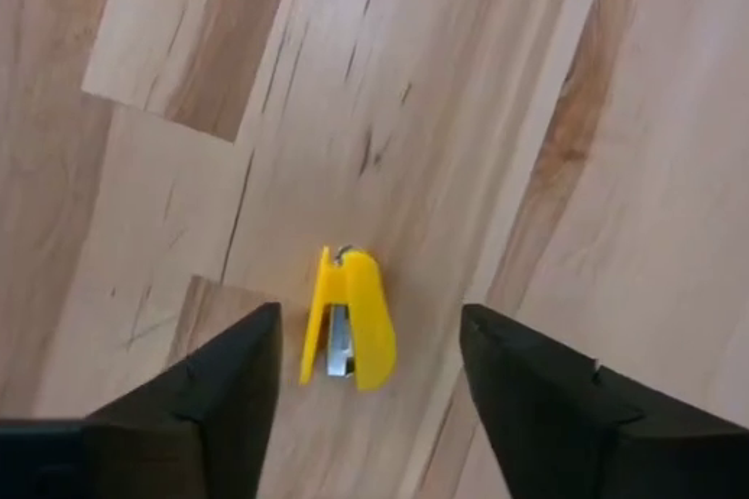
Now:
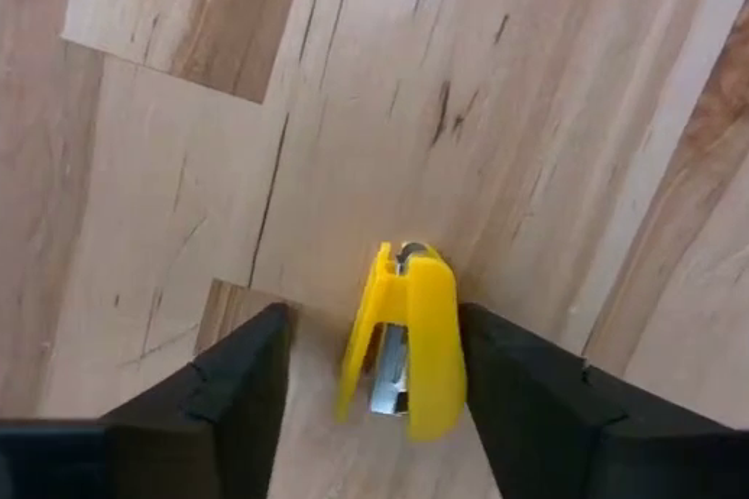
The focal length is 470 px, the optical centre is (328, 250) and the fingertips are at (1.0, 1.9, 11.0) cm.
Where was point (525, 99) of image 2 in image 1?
[424, 144]
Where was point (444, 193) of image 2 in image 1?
[369, 209]
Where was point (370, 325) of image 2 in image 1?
[320, 306]
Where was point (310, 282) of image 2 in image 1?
[268, 276]
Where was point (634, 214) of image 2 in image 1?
[505, 226]
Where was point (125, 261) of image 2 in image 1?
[122, 261]
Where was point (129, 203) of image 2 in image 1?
[128, 215]
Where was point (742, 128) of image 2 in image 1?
[571, 166]
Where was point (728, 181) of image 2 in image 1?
[565, 203]
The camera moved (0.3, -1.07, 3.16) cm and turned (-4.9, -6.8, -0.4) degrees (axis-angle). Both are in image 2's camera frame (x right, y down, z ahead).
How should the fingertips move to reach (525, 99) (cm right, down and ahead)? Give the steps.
Same point in image 1: (424, 144)
Lens distortion: small
Corrected for the turn = (424, 144) rotated by (4.9, 6.8, 0.4) degrees = (488, 97)
Shift in x = 488 − 525 = -37 px
Pixels from centre = 488 − 328 = 160 px
Depth = (focal length × move right − pixels from centre × move ahead) / shift = (470 × 0.3 − 160 × 3.16) / (-37) = (141 − 505.6) / (-37) = -364.6 / (-37) = 9.9 cm
Right of the camera = (x − centre x) × depth / focal length = (525 − 328) × 9.9 / 470 = 4.1 cm
Down from the camera = (y − centre y) × depth / focal length = (99 − 250) × 9.9 / 470 = -3.2 cm
Offset = (right, down, depth) − fingertips = (4.1, -3.2, 9.9) − (1.0, 1.9, 11.0) = (3.1, -5.1, -1.1) cm
Between the fingers? no
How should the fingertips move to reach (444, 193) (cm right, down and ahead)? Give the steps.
Same point in image 1: (369, 209)
Lens distortion: small
Corrected for the turn = (369, 209) rotated by (4.9, 6.8, 0.4) degrees = (427, 167)
Shift in y = 167 − 193 = -26 px
Pixels from centre = 167 − 250 = -83 px
Depth = (focal length × move down − pixels from centre × move ahead) / shift = (470 × (-1.07) − (-83) × 3.16) / (-26) = (-502.9 − (-262.28)) / (-26) = -240.62 / (-26) = 9.3 cm
Right of the camera = (x − centre x) × depth / focal length = (444 − 328) × 9.3 / 470 = 2.3 cm
Down from the camera = (y − centre y) × depth / focal length = (193 − 250) × 9.3 / 470 = -1.1 cm
Offset = (right, down, depth) − fingertips = (2.3, -1.1, 9.3) − (1.0, 1.9, 11.0) = (1.3, -3.0, -1.7) cm
Between the fingers? no
